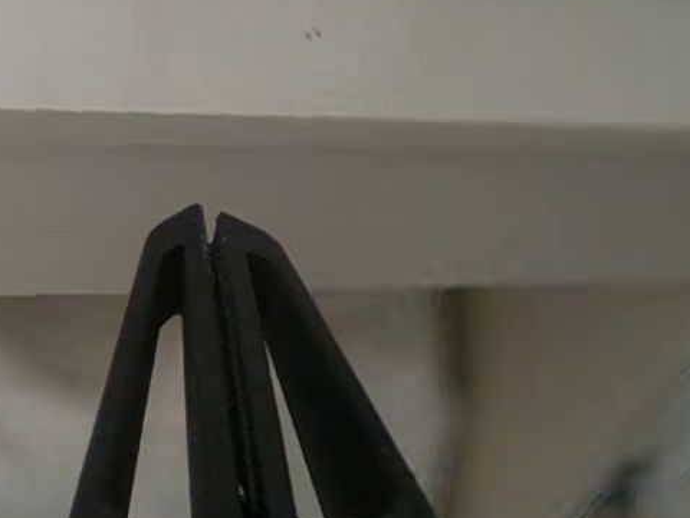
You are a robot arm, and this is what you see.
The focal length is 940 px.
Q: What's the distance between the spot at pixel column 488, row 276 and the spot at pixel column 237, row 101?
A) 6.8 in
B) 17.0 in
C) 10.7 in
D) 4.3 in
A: A
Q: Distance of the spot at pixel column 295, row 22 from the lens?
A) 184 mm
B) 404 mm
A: B
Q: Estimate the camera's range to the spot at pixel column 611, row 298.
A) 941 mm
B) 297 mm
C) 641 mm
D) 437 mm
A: C
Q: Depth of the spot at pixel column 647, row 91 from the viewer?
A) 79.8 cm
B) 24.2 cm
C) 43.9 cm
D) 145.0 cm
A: C
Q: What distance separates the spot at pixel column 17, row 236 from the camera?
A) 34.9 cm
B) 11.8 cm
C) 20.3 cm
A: A
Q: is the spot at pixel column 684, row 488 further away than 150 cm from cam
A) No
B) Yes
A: A
